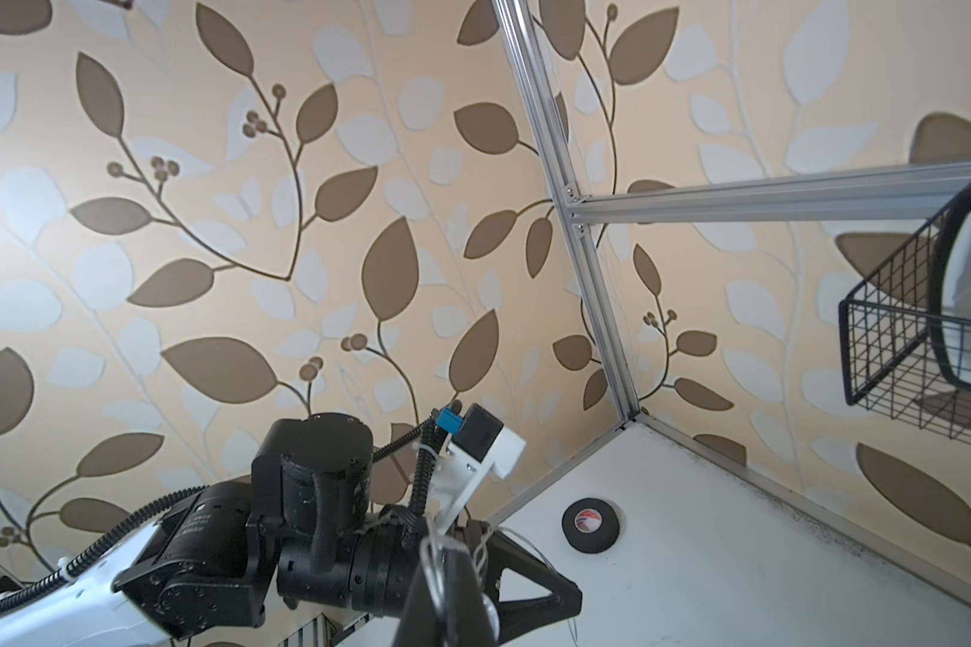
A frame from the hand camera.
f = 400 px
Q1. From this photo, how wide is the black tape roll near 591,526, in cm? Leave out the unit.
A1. 8.9

